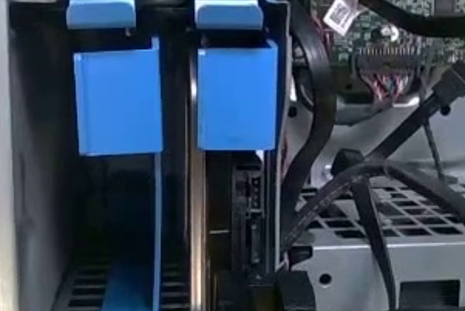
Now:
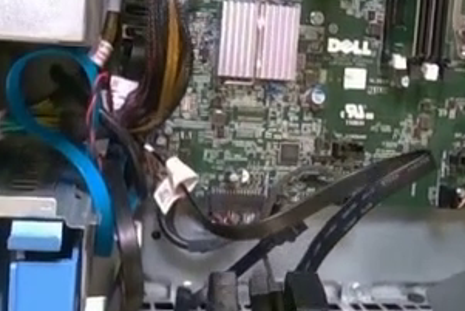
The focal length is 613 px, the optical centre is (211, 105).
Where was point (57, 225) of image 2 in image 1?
[252, 2]
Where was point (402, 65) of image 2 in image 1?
out of view
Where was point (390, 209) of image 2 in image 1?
out of view
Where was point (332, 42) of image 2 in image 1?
out of view
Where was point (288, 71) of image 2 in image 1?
out of view
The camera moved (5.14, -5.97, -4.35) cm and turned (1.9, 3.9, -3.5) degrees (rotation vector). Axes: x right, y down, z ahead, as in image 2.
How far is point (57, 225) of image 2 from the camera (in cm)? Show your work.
Match in image 1: (252, 2)
Lens distortion: small
Corrected for the turn = (252, 2) rotated by (-1.9, -3.9, 3.5) degrees = (216, 24)
Disparity in y = 24 - 225 = -201 px
Pixels from centre = 24 - 105 = -81 px
Depth = (focal length · move down - pixels from centre · move ahead) / disparity = (613 · (-5.97) - (-81) · (-4.35)) / (-201) = (-3659.61 - 352.35) / (-201) = -4011.96 / (-201) = 20.0 cm
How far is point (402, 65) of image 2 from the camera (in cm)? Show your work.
Match in image 1: out of view, so can't triangulate
Depth ≈ 33.3 cm
